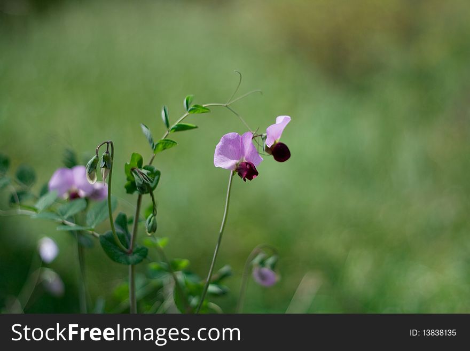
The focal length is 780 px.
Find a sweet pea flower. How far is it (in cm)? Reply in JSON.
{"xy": [76, 184], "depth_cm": 40.4}
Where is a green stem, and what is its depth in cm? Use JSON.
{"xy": [217, 245], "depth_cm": 35.4}
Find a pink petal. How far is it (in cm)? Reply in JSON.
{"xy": [228, 151], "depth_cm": 35.3}
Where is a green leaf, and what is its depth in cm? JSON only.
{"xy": [119, 252], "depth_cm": 35.4}
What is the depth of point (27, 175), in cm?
41.6
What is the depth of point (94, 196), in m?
0.412
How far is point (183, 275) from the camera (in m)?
0.403
